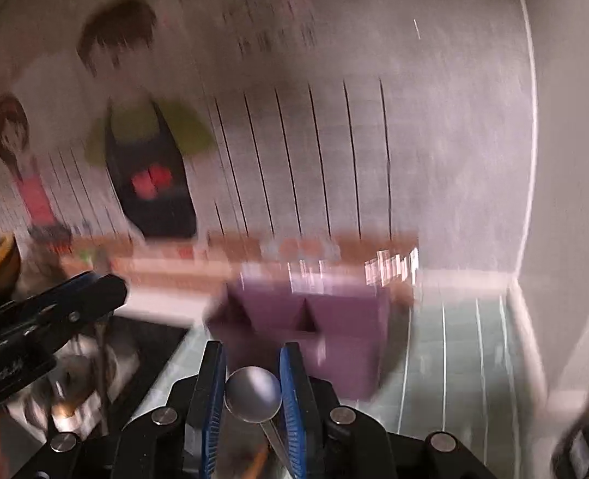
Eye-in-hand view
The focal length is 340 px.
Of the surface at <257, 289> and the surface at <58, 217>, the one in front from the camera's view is the surface at <257, 289>.
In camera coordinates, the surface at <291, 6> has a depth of 31.4 centimeters.
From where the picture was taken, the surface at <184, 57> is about 37.5 centimeters away.
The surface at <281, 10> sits 31.9 centimeters from the camera.
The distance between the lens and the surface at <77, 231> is 61.5 centimeters.
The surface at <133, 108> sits 43.1 centimeters from the camera.
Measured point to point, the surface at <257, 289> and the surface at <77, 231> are 48.5 centimeters apart.
